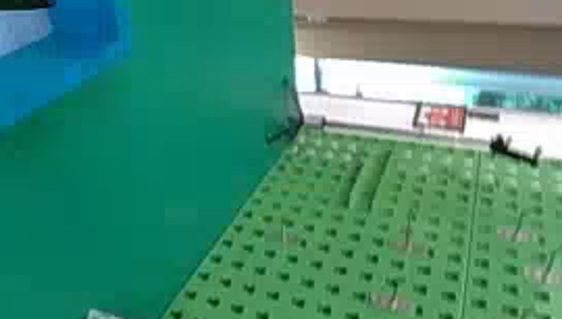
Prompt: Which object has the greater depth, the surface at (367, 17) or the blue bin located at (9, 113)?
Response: The surface at (367, 17).

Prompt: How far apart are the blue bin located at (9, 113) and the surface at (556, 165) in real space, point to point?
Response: 115.9 cm.

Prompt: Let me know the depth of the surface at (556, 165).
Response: 110.0 cm.

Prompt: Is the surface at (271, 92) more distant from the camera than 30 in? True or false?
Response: True.

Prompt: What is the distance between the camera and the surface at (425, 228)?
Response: 94.9 cm.

